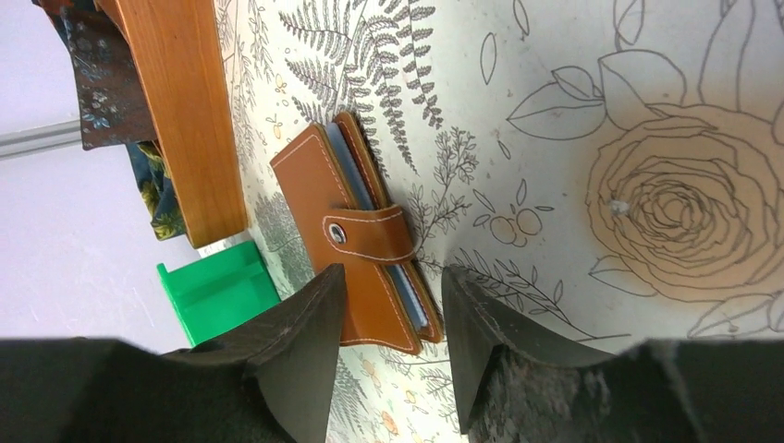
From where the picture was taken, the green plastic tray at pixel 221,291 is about 33.5 cm away.
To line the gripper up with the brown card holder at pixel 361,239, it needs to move 1.3 cm left.
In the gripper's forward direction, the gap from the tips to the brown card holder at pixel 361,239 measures 1.9 cm.
